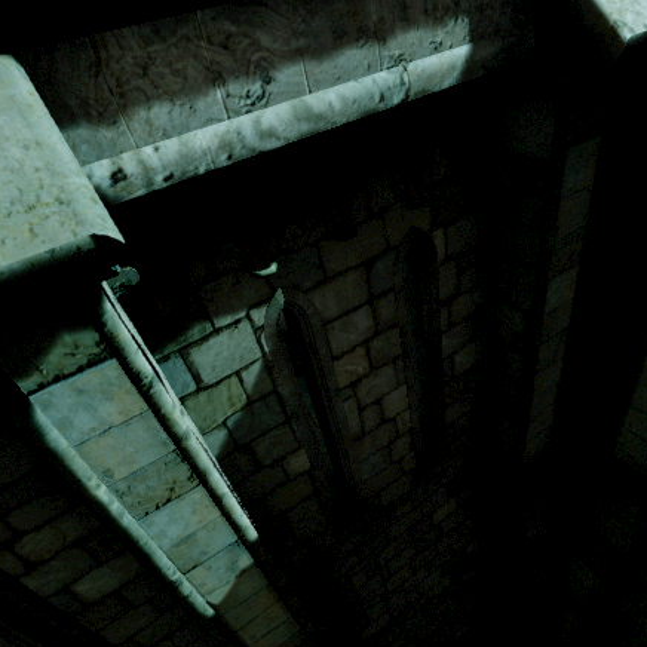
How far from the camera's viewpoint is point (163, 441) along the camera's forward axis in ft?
7.66

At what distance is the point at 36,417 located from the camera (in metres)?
1.96

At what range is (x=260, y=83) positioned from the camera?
7.04 ft

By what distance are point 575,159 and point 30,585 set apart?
4229mm

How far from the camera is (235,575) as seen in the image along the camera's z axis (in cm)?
305

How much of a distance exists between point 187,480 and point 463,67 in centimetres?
258

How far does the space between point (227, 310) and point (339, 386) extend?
110cm

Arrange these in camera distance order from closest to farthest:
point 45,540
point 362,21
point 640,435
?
point 362,21 → point 45,540 → point 640,435

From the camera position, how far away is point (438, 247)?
337 cm

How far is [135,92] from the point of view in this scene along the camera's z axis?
1.95 meters

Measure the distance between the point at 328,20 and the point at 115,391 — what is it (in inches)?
71.4

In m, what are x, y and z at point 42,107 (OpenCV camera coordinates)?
(-0.85, -0.64, 1.63)

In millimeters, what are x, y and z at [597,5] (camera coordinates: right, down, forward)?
(1271, -1451, 2281)

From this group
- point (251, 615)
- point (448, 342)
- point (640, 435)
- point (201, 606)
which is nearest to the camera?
point (201, 606)

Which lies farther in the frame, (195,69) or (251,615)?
(251,615)

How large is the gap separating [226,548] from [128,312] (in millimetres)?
1550

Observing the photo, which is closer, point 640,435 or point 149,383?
point 149,383

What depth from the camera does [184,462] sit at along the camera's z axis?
2450mm

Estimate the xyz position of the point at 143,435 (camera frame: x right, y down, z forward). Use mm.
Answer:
(-840, 541, 2264)

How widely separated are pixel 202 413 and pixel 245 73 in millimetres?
1829

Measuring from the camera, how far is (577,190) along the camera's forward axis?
10.3 feet

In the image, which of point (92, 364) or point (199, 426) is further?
point (199, 426)

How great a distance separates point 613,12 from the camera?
227 cm
